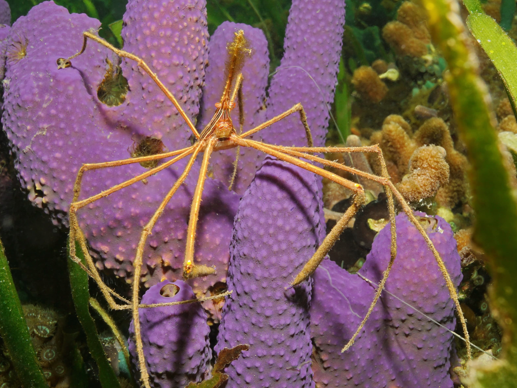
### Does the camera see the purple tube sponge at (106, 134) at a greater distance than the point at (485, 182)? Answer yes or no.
yes

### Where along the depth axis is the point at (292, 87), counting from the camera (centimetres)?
20.2

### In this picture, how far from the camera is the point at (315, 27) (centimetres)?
21.2

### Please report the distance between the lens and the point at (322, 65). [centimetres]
21.2

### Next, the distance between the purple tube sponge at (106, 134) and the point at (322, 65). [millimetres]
108

